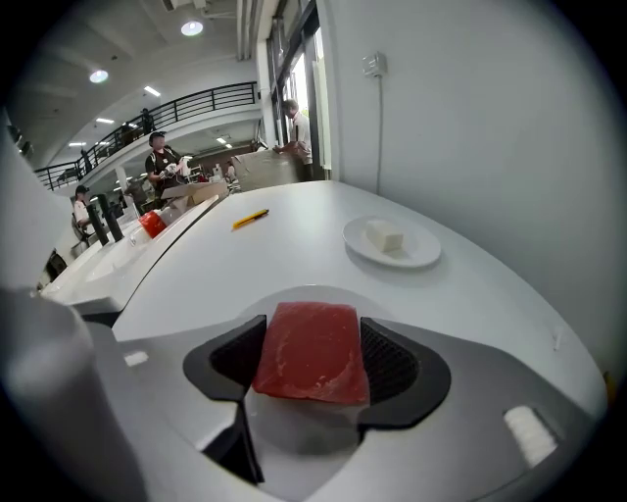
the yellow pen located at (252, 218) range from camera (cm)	32.9
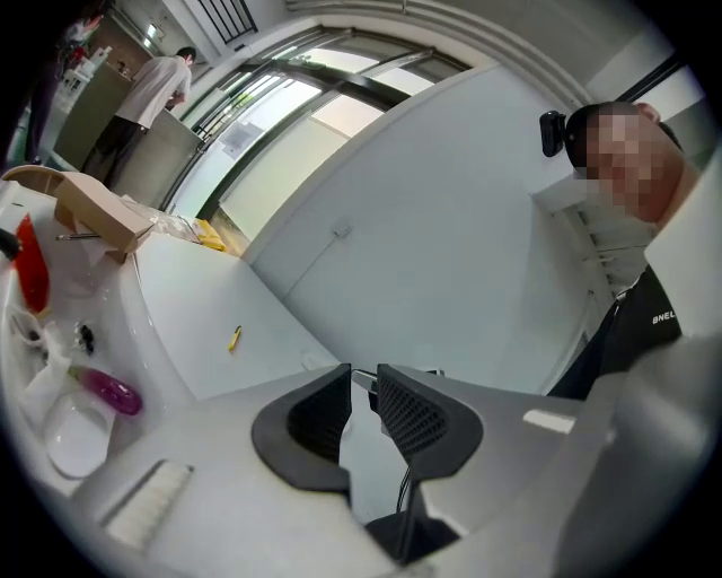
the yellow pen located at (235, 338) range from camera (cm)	38.6
